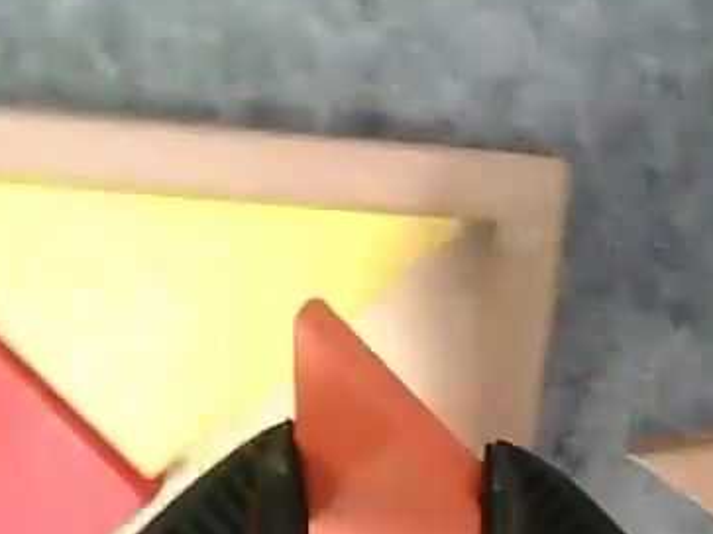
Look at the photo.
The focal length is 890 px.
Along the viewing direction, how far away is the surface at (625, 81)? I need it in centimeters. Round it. 14 centimetres
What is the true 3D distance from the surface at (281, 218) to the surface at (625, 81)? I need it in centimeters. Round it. 6 centimetres
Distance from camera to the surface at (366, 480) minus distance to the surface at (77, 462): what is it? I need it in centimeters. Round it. -3 centimetres
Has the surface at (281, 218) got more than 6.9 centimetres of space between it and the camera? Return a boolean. True
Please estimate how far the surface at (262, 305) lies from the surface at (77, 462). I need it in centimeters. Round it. 4 centimetres
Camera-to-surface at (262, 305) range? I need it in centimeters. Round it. 14 centimetres
